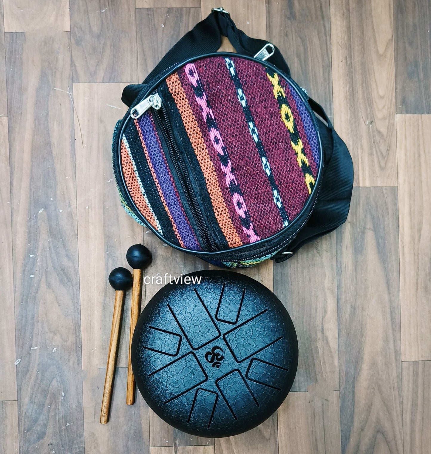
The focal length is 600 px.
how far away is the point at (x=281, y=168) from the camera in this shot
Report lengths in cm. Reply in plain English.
The point at (x=281, y=168) sits about 54.6 cm away.
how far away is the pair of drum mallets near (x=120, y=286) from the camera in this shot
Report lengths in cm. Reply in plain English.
The pair of drum mallets near (x=120, y=286) sits about 60.4 cm away.
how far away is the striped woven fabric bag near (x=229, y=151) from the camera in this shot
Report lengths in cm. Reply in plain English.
The striped woven fabric bag near (x=229, y=151) sits about 54.4 cm away.
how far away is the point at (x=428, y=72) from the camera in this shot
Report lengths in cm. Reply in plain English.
The point at (x=428, y=72) sits about 62.6 cm away.
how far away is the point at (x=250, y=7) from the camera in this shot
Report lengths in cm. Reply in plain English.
The point at (x=250, y=7) sits about 61.7 cm away.
